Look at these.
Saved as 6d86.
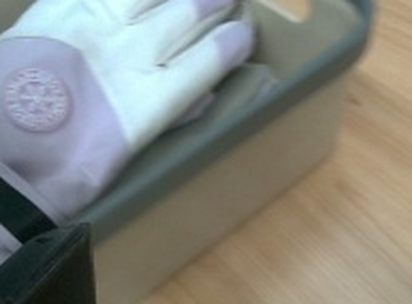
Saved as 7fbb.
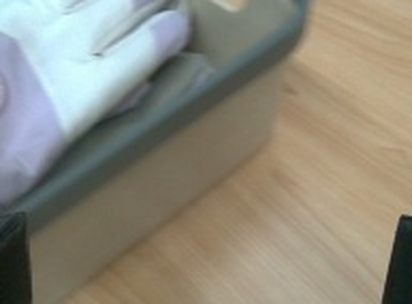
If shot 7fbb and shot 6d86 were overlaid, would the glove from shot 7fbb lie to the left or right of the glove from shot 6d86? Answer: left
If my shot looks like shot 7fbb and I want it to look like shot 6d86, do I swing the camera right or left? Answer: left
